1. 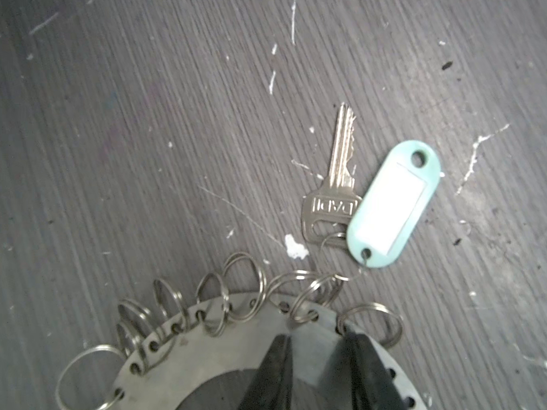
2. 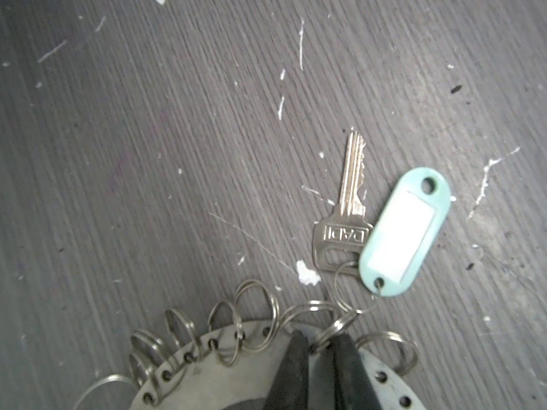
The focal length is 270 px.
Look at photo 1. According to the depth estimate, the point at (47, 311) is 13.7 centimetres from the camera.
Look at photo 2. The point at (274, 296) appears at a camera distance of 11.0 centimetres.
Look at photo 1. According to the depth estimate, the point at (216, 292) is 11.7 centimetres from the camera.
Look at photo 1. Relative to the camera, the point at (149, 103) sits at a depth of 12.8 centimetres.
